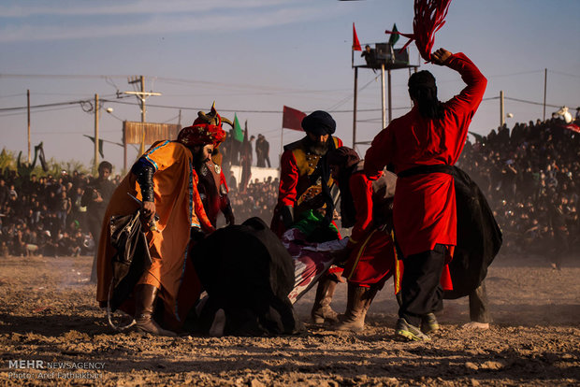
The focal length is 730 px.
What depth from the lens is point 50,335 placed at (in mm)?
5746

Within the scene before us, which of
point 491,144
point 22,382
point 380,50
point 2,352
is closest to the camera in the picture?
point 22,382

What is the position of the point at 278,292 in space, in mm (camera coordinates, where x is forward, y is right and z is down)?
(5543, -88, 746)

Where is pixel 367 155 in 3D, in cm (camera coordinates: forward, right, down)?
(558, 59, -29)

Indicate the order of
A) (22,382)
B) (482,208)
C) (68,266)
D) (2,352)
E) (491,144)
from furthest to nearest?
(491,144) → (68,266) → (482,208) → (2,352) → (22,382)

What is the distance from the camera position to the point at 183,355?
15.1ft

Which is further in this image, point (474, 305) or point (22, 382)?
point (474, 305)

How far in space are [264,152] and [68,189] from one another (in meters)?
17.3

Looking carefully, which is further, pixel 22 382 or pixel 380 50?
pixel 380 50

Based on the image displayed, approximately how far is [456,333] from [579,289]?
5.33 metres

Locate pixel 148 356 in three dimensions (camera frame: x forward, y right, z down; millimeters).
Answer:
(4559, -882, 1015)

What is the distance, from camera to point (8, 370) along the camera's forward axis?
4.09 meters

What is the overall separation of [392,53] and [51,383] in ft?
85.3

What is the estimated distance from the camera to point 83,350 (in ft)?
15.5

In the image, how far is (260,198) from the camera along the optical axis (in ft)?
93.2

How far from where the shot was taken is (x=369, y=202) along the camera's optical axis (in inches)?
230

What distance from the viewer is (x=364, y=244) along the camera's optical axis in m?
5.97

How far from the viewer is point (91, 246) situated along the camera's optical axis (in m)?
20.6

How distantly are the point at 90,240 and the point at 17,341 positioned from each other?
51.7 feet

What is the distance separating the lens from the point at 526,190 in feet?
56.2

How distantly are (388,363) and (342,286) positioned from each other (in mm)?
6864

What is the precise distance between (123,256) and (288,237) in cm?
142
